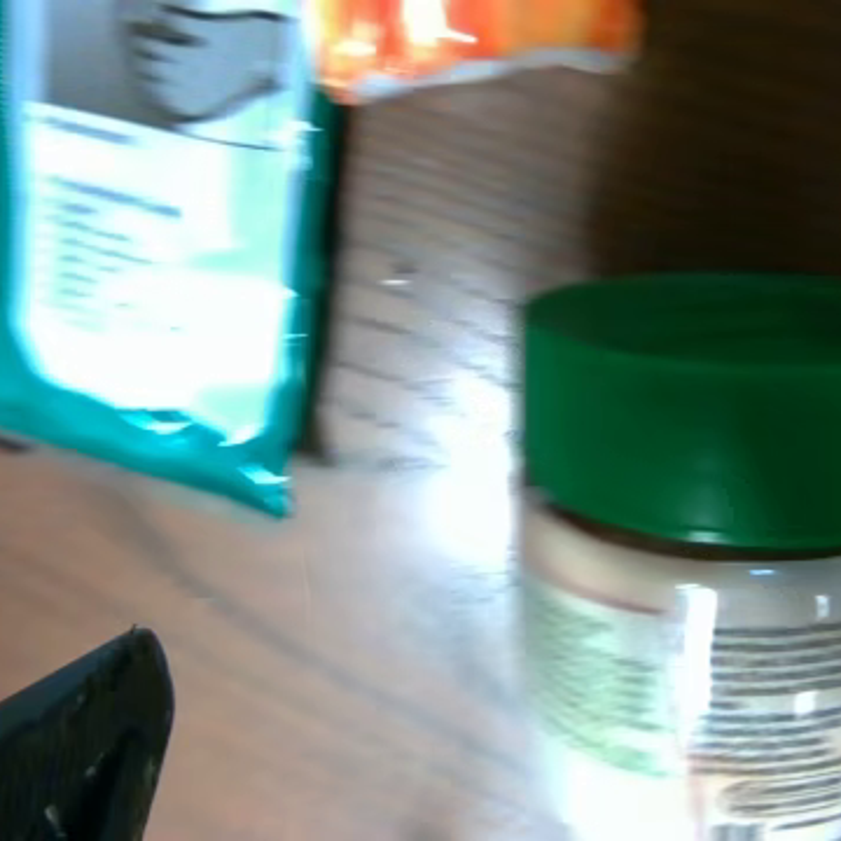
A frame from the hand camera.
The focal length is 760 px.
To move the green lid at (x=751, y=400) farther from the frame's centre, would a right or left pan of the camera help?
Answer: Left.
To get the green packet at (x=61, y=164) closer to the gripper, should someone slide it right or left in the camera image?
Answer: Right.
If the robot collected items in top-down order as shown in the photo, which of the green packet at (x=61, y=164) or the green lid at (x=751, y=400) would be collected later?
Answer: The green lid.
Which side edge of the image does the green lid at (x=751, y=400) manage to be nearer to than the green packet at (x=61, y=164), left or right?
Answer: Right.
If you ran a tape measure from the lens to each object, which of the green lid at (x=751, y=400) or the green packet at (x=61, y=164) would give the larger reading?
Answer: The green packet.
